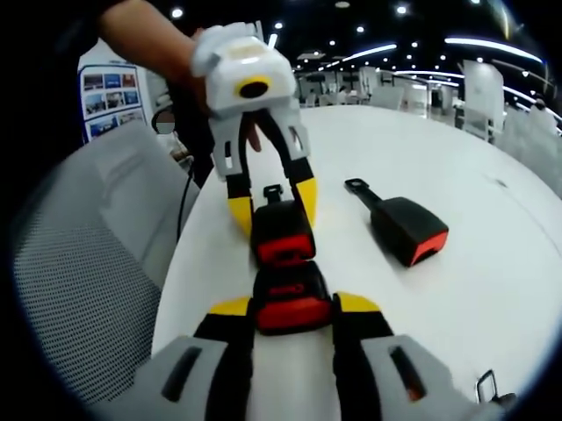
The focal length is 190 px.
Operator: Give me the depth of the point at column 223, row 245. Measure in m. Round it. Return JSON.
Robot: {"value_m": 0.19}
Operator: Which is more close to camera, the point at column 421, row 93 or the point at column 354, row 232? Return JSON.
Robot: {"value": "point at column 354, row 232"}
Operator: depth of the point at column 301, row 70
Measure in m. Round it. Return JSON.
Robot: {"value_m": 4.80}
Operator: Next: the point at column 288, row 360 or the point at column 293, row 162, which is closer to the camera? Return JSON.
Robot: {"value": "point at column 288, row 360"}
Operator: how far is it the point at column 226, row 210 to the point at column 354, row 232
Measure in m. Round it. Return JSON.
Robot: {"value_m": 0.16}
